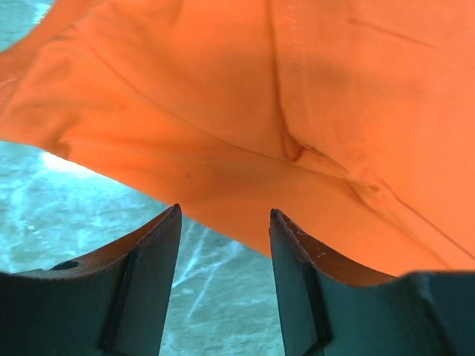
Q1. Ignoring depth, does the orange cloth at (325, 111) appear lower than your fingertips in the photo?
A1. No.

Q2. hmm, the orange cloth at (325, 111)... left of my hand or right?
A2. Right.

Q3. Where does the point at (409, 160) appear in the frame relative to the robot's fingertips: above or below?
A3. Above.

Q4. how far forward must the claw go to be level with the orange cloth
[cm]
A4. Approx. 8.1 cm.

